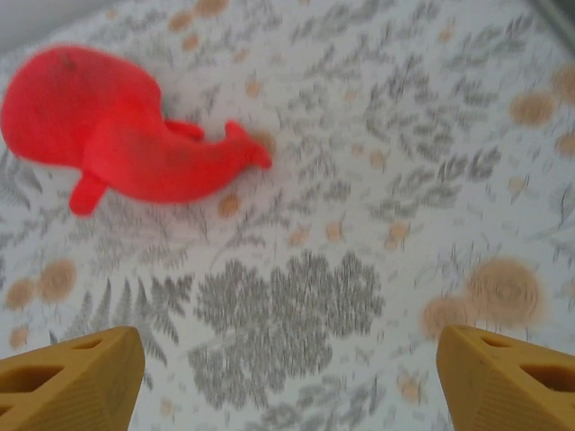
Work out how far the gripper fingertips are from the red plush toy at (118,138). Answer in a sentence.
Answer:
The straight-line distance between the gripper tips and the red plush toy at (118,138) is 0.237 m.
